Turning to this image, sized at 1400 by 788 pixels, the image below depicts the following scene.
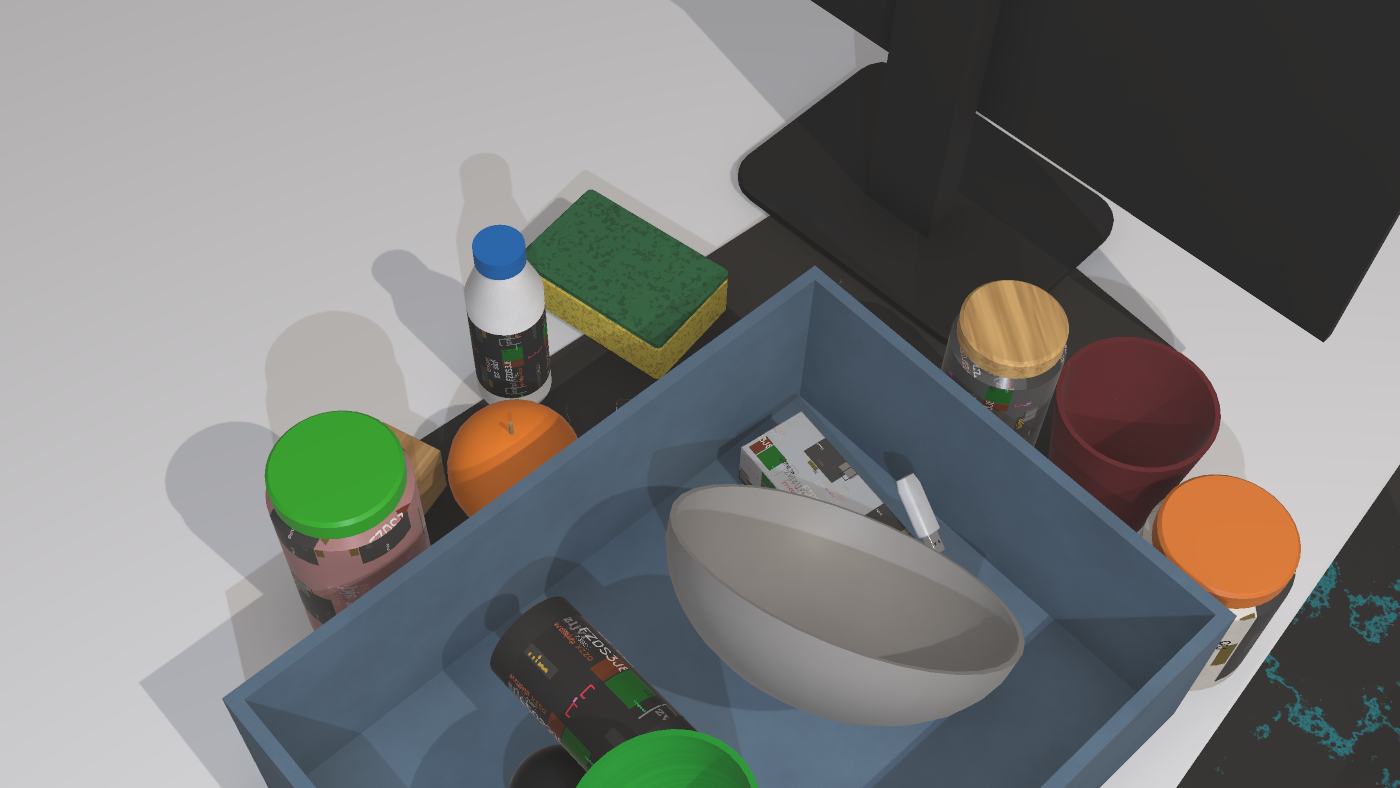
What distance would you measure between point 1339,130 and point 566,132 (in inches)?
21.08

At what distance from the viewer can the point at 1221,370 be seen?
1064 millimetres

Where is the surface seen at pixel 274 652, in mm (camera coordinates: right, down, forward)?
(-241, 147, 936)

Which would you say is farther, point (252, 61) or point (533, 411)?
point (252, 61)

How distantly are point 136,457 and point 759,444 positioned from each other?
0.38 meters

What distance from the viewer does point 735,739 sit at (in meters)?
0.91

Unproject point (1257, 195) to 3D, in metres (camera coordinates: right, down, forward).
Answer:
(0.306, -0.109, 0.905)

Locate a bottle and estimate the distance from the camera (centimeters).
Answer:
(507, 318), 95.1 centimeters

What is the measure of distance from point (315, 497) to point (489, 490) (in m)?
0.13

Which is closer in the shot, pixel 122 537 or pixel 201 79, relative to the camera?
pixel 122 537

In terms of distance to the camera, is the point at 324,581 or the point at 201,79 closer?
the point at 324,581

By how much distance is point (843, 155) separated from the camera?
1145 mm

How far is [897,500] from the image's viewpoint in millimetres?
996

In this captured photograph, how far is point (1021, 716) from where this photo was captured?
3.015ft

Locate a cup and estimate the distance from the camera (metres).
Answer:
(1131, 423), 0.991 metres

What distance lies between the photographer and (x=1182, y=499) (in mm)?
875

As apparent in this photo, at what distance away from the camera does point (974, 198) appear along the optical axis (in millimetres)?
1125

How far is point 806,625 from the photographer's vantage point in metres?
0.90

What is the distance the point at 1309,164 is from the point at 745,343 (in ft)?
1.03
